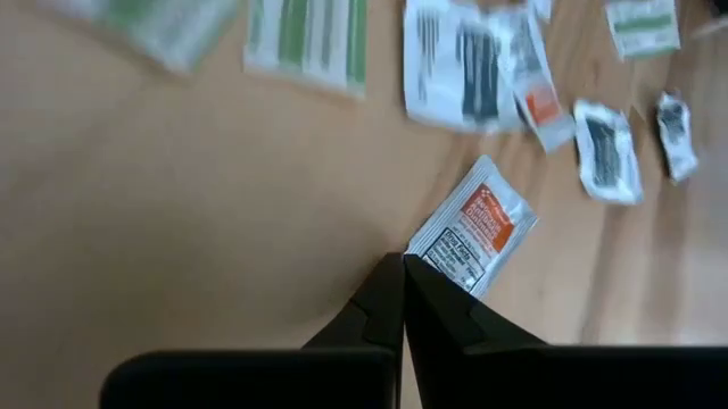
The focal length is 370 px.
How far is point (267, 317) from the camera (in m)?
0.084
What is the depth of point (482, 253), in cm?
12.2
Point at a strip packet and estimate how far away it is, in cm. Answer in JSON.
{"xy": [673, 111], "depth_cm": 21.0}
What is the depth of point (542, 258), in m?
0.138
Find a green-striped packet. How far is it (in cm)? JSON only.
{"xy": [307, 33], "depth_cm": 9.6}
